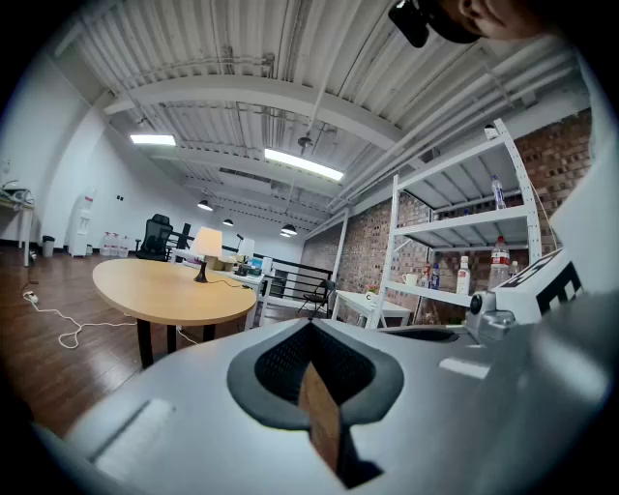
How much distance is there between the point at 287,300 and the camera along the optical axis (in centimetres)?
318.7

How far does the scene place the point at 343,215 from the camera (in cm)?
373.0

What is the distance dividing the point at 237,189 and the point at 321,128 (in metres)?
3.698

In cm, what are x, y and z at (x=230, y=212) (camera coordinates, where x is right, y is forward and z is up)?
(-300.5, 518.6, 131.1)

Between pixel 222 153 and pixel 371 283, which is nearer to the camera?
pixel 371 283

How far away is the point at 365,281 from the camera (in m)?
2.304

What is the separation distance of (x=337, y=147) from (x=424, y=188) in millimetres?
1643

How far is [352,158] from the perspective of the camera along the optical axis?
2.256m

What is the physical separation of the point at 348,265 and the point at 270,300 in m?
1.856

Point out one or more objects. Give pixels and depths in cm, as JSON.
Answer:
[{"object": "lamp", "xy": [207, 244], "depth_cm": 79.4}]

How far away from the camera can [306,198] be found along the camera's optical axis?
389.8 centimetres

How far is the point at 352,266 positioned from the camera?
9.136 ft

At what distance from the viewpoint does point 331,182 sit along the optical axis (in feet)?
10.469

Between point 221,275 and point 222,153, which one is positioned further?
point 222,153

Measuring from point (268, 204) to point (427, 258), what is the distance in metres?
4.514

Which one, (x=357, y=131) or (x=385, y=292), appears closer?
(x=385, y=292)

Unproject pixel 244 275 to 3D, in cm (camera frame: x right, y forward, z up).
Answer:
(-64.7, 138.9, -29.5)

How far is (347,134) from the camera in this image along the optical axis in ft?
5.890
